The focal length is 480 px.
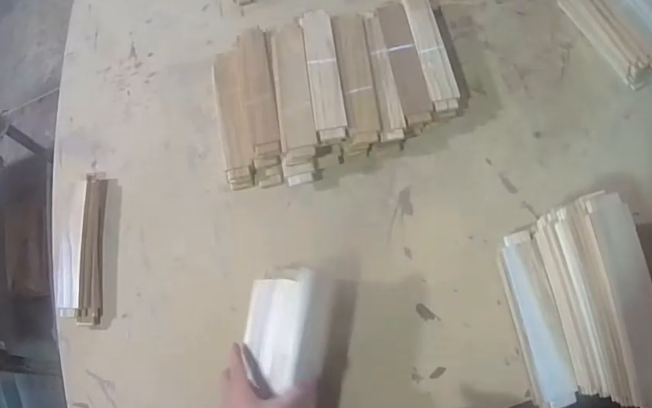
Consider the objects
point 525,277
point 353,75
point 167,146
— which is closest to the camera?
point 525,277

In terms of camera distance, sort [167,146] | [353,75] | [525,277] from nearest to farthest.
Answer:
[525,277], [353,75], [167,146]

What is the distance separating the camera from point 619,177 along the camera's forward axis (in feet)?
2.201

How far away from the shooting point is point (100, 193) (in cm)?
75.8

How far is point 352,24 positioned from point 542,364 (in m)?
0.583

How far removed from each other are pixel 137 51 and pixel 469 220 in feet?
2.246

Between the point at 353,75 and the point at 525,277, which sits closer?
the point at 525,277

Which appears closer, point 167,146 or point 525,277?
point 525,277

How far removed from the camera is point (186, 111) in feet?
2.616

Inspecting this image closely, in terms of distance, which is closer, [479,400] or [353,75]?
[479,400]

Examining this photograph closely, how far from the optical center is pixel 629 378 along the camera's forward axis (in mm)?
400

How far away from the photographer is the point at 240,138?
0.722 metres

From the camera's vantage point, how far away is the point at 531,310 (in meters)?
0.565

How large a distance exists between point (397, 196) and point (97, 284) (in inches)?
19.70

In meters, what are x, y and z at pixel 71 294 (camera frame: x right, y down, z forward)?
(-0.399, 0.152, 0.672)

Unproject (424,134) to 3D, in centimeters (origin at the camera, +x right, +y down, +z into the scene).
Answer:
(15.3, -10.6, 73.0)

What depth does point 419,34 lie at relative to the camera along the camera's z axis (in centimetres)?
72.7

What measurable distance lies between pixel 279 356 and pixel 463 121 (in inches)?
17.61

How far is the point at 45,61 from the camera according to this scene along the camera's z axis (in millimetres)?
2162

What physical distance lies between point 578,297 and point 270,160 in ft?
1.531

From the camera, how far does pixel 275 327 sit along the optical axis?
590 mm

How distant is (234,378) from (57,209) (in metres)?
0.456

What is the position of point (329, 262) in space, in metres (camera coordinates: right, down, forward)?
(0.005, 0.085, 0.690)
